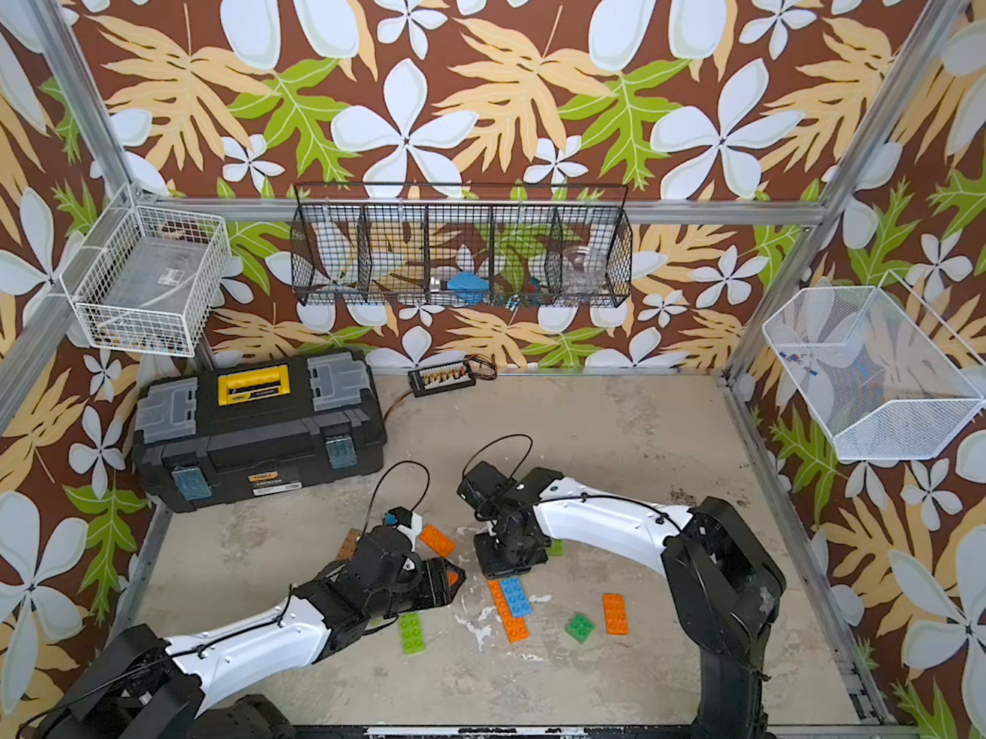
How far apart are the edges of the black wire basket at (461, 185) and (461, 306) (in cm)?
21.2
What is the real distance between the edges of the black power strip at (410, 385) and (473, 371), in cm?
14.3
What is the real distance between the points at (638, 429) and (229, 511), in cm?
82.5
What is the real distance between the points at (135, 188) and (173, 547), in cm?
62.0
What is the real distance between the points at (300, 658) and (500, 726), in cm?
36.1
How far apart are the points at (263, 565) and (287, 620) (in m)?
0.399
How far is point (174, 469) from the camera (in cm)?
90.0
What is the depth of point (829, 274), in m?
0.972
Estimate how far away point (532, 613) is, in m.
0.889
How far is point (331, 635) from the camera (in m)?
0.611
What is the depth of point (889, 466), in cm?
82.4
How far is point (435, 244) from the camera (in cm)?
98.6
